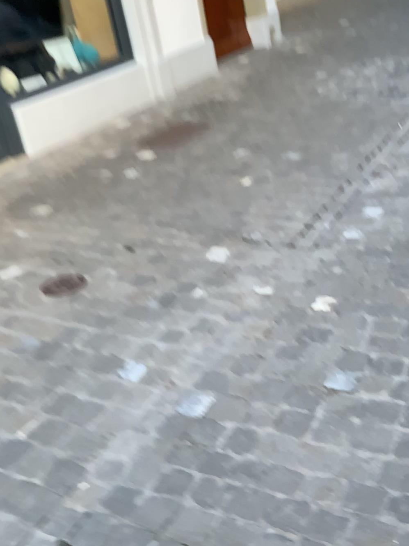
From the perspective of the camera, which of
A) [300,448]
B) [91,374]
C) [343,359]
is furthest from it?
[91,374]

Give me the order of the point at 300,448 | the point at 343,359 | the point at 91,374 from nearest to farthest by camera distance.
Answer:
1. the point at 300,448
2. the point at 343,359
3. the point at 91,374

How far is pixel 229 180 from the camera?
3.55m

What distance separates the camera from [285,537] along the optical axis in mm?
1504

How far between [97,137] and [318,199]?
2.10 m

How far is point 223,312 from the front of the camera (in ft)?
7.93

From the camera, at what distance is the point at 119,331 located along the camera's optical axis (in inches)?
95.3

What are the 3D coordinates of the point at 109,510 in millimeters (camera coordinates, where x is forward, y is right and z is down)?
(1700, -236, 591)

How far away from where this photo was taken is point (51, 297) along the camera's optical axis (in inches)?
107

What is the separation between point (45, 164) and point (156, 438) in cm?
285

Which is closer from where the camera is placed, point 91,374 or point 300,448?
point 300,448

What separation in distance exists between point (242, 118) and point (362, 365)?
2.88 meters

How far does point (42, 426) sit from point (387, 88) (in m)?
3.63

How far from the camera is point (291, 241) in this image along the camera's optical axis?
2815 millimetres

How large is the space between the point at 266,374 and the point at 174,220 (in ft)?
4.40

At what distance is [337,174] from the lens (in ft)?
11.1

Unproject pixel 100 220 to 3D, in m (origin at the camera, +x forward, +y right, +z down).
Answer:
(3.37, -0.53, -0.27)

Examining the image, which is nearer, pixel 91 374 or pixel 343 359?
pixel 343 359

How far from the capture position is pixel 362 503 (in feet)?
5.04

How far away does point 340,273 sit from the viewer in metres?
2.50

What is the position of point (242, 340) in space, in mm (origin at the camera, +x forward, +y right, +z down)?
(2240, 128, 227)

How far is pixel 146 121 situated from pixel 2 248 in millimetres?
1939

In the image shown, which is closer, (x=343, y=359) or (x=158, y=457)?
(x=158, y=457)
